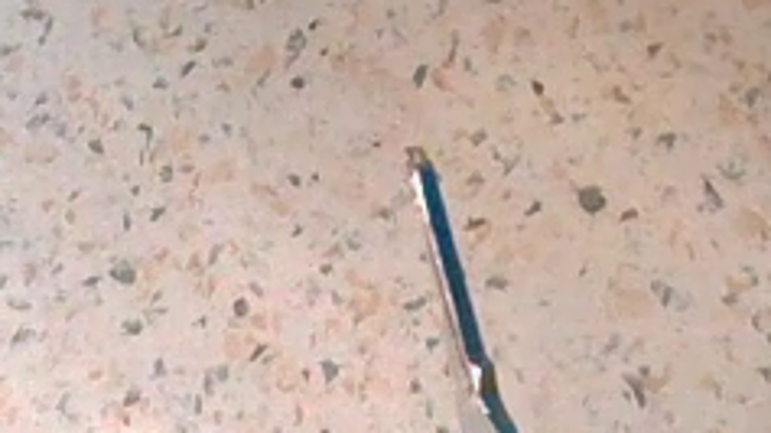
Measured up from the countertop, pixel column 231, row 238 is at 0.0 centimetres.
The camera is 15.6 centimetres above the countertop.
